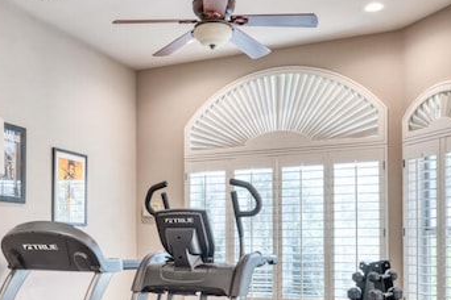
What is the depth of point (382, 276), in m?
4.42
